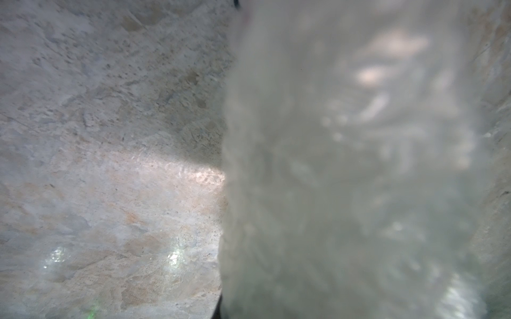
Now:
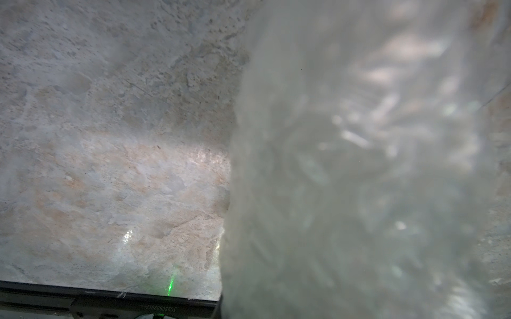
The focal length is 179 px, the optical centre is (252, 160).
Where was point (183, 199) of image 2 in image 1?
[88, 239]
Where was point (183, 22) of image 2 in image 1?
[75, 63]
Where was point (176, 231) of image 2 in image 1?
[81, 273]
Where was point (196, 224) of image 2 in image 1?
[106, 264]
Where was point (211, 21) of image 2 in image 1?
[108, 66]
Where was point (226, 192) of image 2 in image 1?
[140, 231]
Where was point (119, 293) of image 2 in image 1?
out of view
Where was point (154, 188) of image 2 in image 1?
[49, 229]
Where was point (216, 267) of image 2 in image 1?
[136, 306]
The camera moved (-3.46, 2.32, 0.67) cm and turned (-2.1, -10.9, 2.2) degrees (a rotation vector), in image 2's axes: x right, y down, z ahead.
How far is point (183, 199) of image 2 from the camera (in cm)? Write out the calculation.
Match in image 1: (88, 239)
Lens distortion: small
Corrected for the turn = (88, 239) rotated by (2.1, 10.9, -2.2) degrees = (146, 226)
Disparity in x = 146 - 183 = -37 px
Pixels from centre = 146 - 252 = -106 px
Depth = (focal length * move right - pixels from centre * move ahead) / disparity = (179 * (-3.46) - (-106) * 0.67) / (-37) = (-619.34 - (-71.02)) / (-37) = -548.32 / (-37) = 14.8 cm
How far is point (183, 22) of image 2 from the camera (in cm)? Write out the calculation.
Match in image 1: (75, 63)
Lens distortion: small, but non-square pixels can throw off triangulation
Estimated depth ~ 9.6 cm
